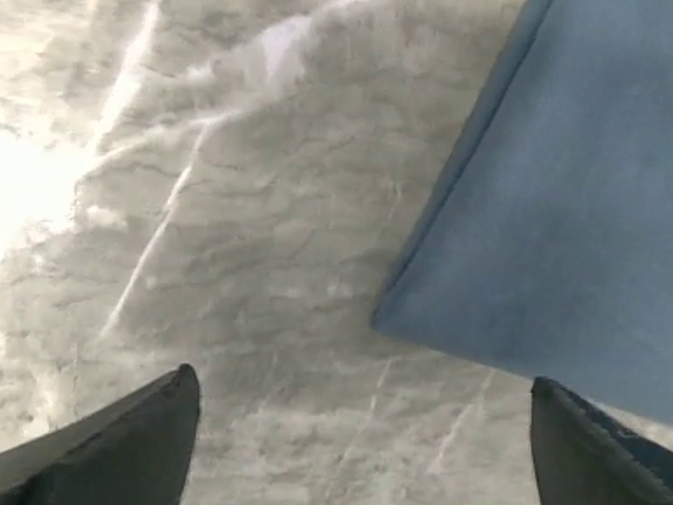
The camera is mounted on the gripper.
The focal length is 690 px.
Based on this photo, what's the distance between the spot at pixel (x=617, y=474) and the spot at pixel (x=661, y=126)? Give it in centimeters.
approximately 12.4 centimeters
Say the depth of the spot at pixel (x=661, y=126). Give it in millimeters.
approximately 181 millimeters
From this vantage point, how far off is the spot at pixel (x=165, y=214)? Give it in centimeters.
approximately 16.8 centimeters
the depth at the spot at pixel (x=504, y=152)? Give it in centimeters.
approximately 17.6 centimeters
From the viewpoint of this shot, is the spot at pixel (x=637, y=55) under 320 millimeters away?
yep
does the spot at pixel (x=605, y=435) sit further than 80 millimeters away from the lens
yep
